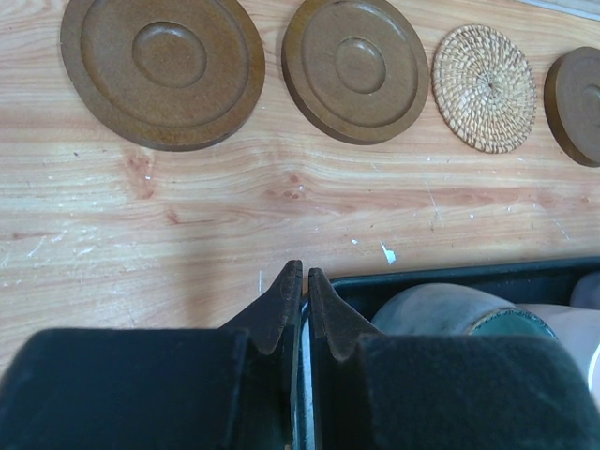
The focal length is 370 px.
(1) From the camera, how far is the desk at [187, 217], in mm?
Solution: 213 millimeters
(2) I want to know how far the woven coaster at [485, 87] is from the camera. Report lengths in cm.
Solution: 29 centimeters
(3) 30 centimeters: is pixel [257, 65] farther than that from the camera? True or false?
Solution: false
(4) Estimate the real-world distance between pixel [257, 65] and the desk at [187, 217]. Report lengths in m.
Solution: 0.10 meters
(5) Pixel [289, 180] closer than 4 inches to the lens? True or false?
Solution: false
